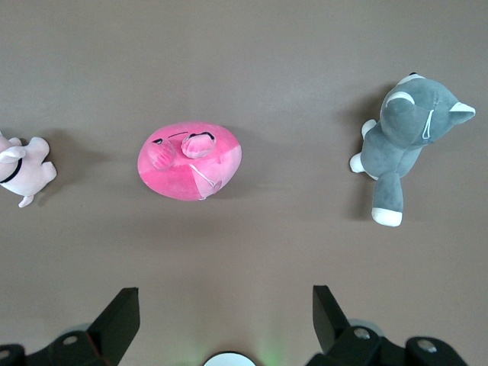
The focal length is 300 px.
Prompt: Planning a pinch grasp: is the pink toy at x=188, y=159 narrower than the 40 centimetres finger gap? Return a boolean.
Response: true

